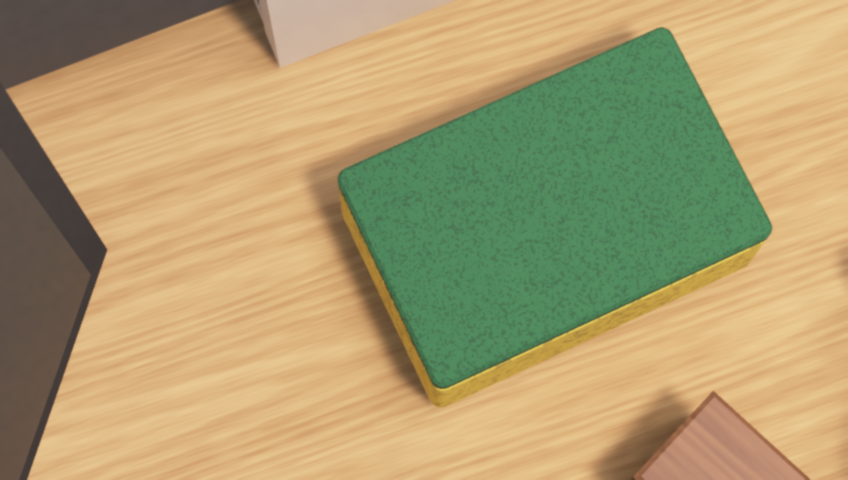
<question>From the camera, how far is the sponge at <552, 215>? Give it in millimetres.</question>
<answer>Approx. 560mm.</answer>
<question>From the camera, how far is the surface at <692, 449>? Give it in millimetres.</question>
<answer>Approx. 539mm.</answer>
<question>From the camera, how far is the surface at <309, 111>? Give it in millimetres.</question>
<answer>Approx. 609mm.</answer>
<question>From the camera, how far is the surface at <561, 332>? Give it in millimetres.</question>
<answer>Approx. 554mm.</answer>
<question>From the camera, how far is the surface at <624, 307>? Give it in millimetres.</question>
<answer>Approx. 562mm.</answer>
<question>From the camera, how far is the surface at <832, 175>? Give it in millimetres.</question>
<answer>Approx. 606mm.</answer>
